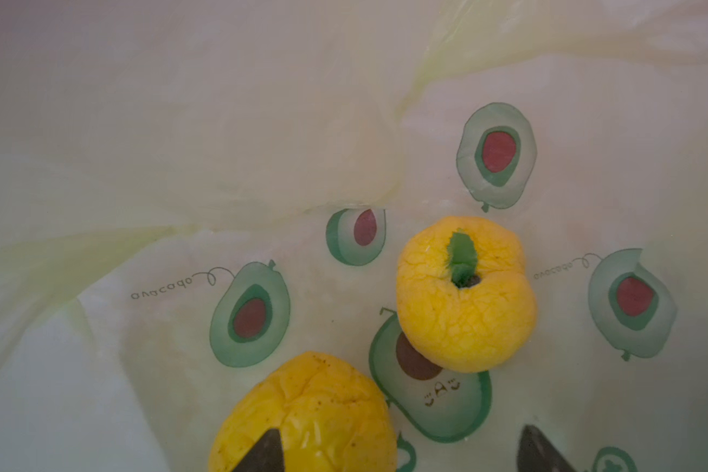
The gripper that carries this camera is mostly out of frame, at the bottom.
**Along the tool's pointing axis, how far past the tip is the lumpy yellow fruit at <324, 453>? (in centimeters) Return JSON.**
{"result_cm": 1.4}

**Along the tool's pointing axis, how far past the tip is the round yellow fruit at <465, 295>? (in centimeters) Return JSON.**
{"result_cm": 6.1}

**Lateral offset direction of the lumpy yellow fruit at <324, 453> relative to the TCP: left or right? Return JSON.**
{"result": "left"}

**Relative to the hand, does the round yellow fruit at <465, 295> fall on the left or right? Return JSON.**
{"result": "right"}

